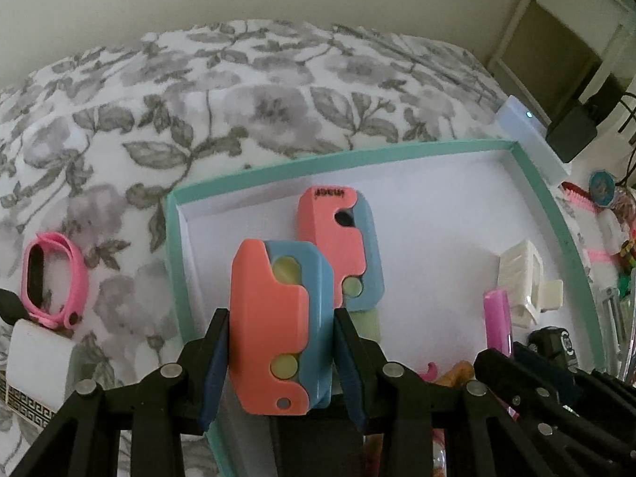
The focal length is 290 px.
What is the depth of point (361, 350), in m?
0.086
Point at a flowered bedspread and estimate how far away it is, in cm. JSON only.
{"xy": [82, 152], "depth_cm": 19.1}
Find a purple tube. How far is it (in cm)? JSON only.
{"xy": [494, 300], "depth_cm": 12.2}
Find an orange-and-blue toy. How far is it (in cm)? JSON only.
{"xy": [280, 325], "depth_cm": 10.1}
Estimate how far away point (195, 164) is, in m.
0.186
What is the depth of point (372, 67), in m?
0.251
